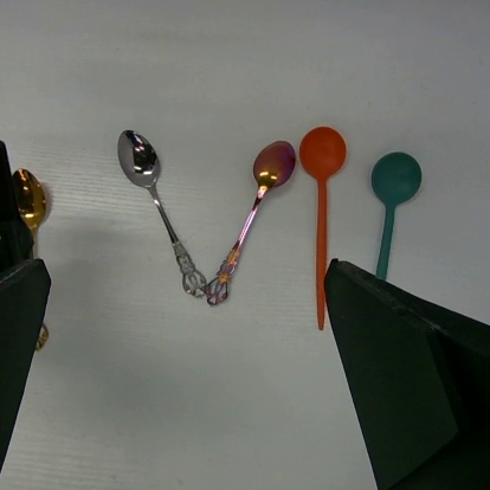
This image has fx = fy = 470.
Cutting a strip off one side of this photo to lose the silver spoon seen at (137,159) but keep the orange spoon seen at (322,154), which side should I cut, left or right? left
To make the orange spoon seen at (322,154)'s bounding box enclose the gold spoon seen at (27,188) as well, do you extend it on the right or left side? left
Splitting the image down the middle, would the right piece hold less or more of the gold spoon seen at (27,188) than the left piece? less
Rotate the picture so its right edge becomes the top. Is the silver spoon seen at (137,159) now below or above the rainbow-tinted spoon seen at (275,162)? below
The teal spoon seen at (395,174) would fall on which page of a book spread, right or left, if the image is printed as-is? right
